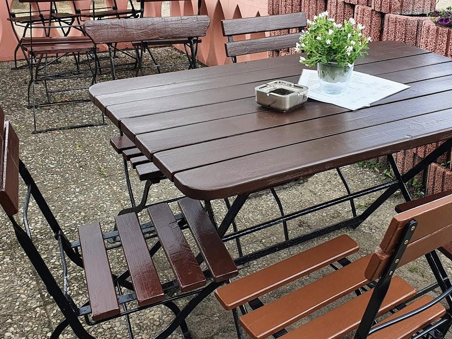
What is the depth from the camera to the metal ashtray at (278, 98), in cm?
203.3
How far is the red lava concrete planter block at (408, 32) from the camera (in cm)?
316.2
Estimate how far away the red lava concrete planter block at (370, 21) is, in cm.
340.4
